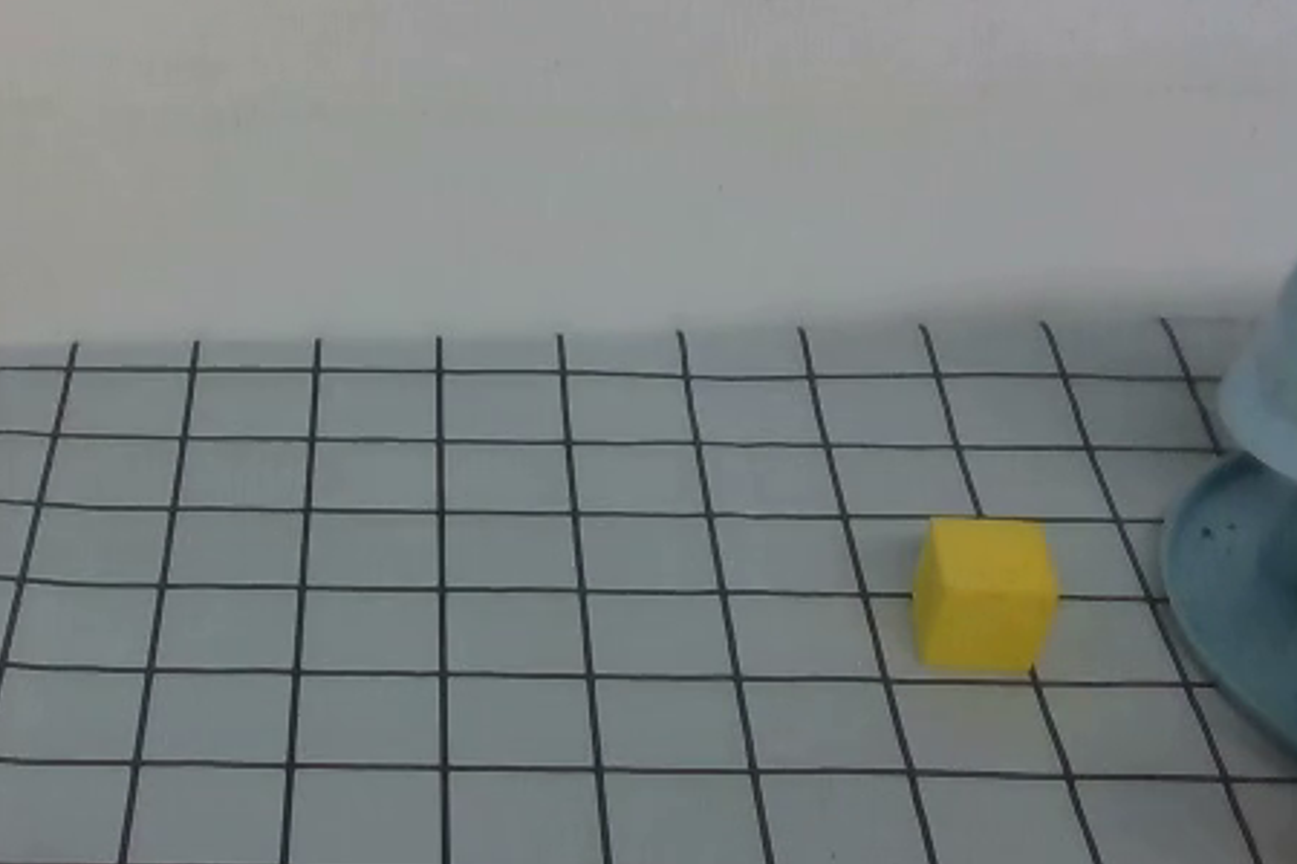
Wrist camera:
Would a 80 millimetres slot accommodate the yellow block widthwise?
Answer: yes
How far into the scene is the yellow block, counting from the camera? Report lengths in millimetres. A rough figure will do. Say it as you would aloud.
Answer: five hundred ninety-two millimetres
